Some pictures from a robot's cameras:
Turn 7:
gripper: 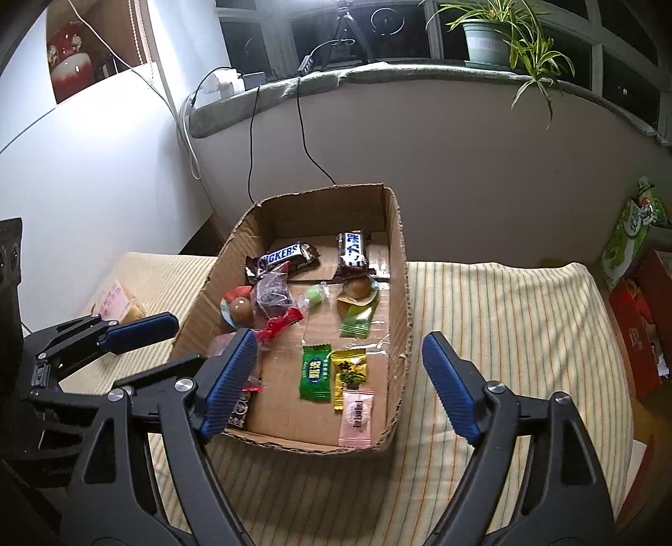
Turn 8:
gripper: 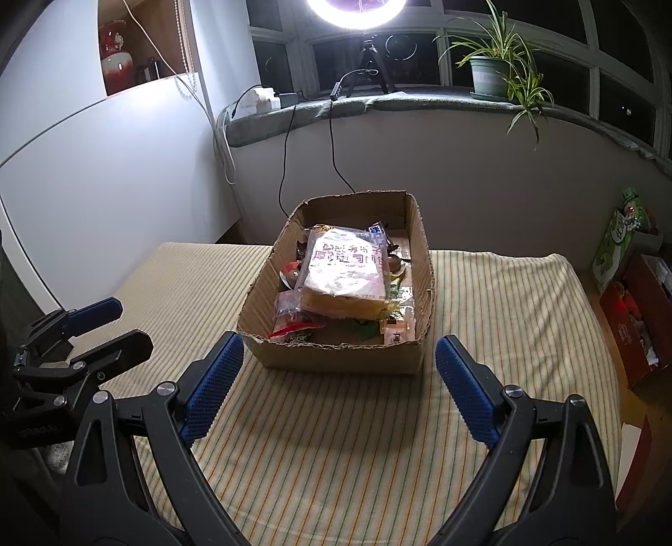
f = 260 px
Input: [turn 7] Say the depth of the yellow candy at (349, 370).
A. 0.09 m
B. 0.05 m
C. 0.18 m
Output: C. 0.18 m
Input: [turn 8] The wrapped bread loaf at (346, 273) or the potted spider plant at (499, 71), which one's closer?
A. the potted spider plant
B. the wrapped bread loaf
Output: B. the wrapped bread loaf
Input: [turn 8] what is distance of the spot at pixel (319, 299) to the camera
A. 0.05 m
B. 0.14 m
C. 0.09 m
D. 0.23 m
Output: D. 0.23 m
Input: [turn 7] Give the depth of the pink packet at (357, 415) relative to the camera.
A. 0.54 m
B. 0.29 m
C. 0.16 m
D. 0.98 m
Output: C. 0.16 m
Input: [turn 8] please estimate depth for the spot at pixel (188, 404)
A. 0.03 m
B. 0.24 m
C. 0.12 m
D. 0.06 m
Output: D. 0.06 m
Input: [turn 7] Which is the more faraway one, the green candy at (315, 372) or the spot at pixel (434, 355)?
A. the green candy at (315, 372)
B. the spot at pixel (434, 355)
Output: A. the green candy at (315, 372)
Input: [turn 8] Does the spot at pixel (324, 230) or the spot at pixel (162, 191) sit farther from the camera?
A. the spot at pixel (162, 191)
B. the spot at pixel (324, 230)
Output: A. the spot at pixel (162, 191)
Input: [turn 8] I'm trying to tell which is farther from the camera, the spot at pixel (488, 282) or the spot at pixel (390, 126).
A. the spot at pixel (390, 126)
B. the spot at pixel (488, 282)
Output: A. the spot at pixel (390, 126)
